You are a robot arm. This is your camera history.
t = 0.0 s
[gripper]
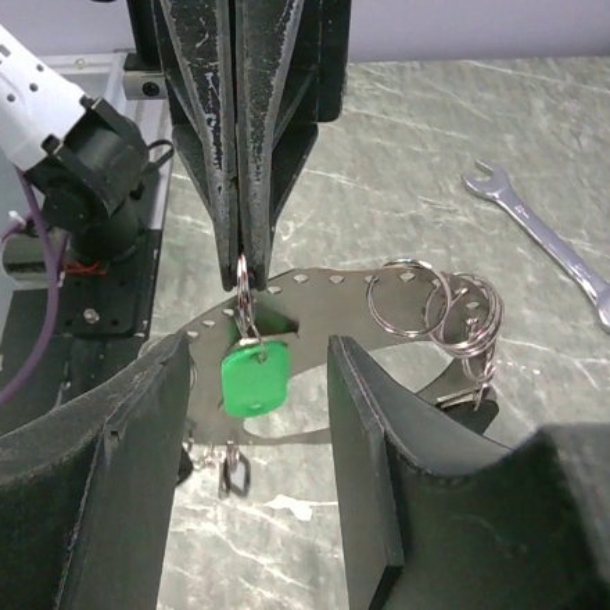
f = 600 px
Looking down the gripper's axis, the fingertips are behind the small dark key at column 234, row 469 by 97 millimeters.
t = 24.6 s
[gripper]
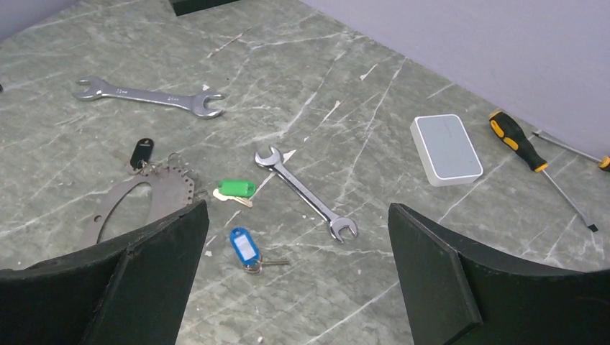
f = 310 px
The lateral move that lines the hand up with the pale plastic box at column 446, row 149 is 193 millimeters to the right.
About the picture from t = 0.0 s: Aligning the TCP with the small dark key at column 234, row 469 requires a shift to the left.
